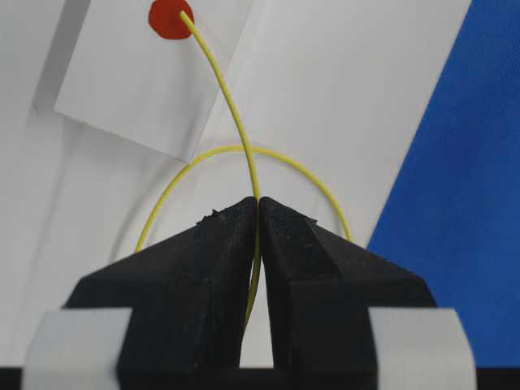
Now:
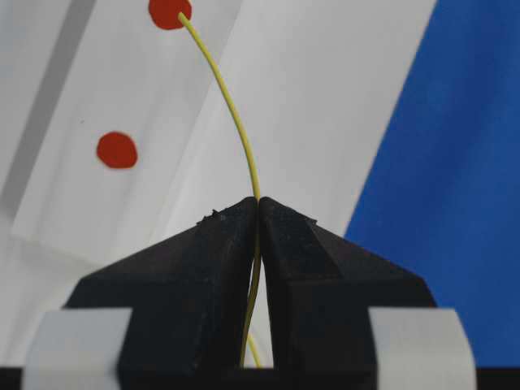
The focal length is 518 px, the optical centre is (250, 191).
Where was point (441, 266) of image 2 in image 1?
[519, 171]
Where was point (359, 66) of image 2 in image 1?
out of view
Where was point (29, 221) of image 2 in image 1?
[74, 97]
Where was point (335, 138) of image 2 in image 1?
[410, 17]
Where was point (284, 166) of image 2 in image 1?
[353, 49]
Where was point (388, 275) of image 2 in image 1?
on the gripper
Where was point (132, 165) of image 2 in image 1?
[189, 35]
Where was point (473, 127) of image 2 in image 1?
out of view
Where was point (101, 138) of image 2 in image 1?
[154, 2]
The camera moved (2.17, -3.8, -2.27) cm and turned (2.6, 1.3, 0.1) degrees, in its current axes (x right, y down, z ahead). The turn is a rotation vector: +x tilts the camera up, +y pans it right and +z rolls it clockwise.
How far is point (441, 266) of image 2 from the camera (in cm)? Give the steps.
Same point in image 1: (519, 171)
Lens distortion: small
With the camera's turn undone = (519, 171) rotated by (-2.6, -1.3, -0.1) degrees = (504, 194)
Shift in y = 194 − 266 = -72 px
Pixels from centre = 194 − 191 = 3 px
Depth = (focal length × move down − pixels from centre × move ahead) ÷ shift = (518 × (-3.8) − 3 × (-2.27)) ÷ (-72) = (-1968.4 − (-6.81)) ÷ (-72) = -1961.59 ÷ (-72) = 27.2 cm
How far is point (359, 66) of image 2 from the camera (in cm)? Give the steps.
Same point in image 1: out of view, so can't triangulate
Estimated depth ≈ 24.0 cm
